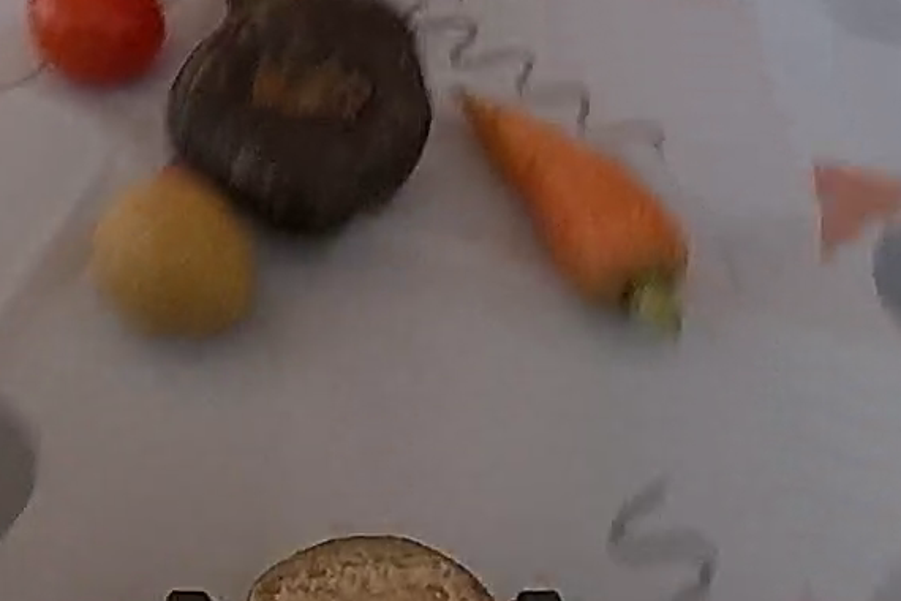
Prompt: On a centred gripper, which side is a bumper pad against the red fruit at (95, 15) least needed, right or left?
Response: Right

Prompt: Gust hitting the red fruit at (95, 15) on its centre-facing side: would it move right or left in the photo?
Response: Left

